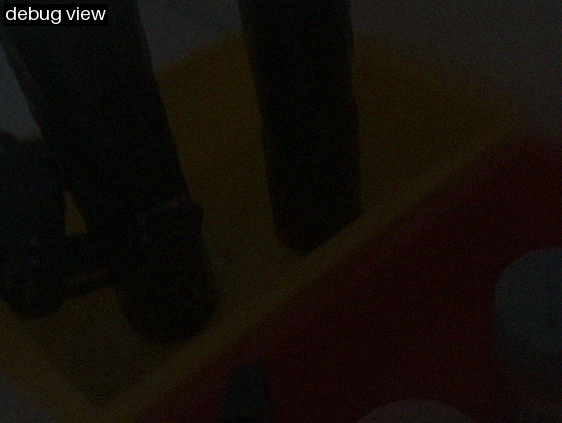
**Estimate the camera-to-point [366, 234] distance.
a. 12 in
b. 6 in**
a

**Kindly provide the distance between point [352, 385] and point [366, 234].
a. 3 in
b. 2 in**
a

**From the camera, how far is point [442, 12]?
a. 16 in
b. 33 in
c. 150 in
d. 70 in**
a

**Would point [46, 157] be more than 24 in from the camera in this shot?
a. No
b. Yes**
a

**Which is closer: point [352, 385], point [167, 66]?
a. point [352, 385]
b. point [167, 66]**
a

